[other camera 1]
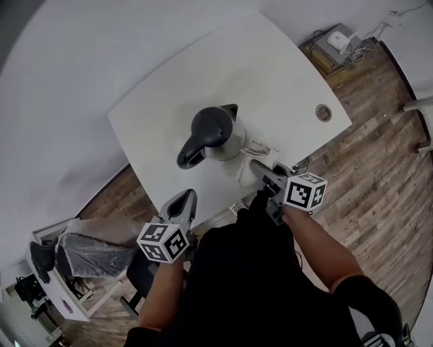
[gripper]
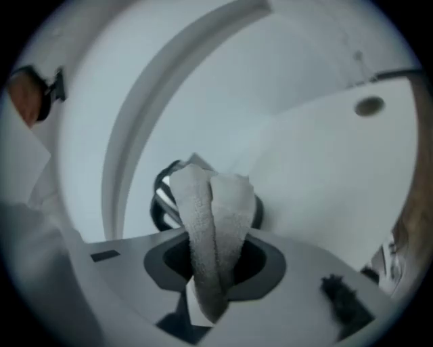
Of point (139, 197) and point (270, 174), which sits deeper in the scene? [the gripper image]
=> point (139, 197)
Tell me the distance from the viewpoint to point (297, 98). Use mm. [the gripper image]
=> 460
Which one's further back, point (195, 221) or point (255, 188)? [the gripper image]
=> point (255, 188)
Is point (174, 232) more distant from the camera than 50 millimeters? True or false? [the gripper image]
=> True
